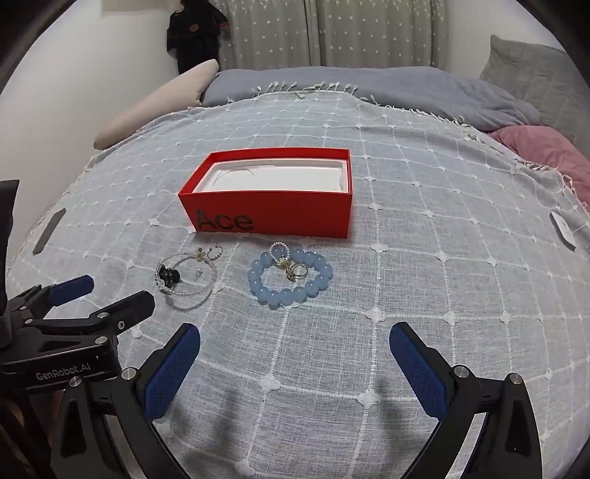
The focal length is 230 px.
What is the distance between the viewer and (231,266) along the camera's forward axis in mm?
219

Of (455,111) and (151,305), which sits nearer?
(151,305)

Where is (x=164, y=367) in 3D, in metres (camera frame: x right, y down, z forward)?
(-0.050, 0.041, 0.069)

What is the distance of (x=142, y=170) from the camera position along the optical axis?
411 millimetres

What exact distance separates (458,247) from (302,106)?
1.972 feet

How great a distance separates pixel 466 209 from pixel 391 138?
0.234 meters

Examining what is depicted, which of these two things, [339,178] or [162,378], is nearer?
[162,378]

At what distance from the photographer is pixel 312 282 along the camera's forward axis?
0.657ft

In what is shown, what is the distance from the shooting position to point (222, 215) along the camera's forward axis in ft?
0.757

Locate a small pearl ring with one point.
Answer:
[278, 252]

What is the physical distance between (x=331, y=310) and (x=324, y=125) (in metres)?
0.430

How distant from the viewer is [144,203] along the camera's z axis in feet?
1.026

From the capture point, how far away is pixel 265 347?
166 mm

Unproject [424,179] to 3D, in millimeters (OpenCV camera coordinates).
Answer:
(198, -124, 298)

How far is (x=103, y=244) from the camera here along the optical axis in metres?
0.264

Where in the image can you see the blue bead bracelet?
(291, 284)

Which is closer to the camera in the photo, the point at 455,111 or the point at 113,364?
the point at 113,364

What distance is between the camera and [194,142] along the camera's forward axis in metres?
0.460

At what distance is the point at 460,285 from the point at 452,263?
26 millimetres
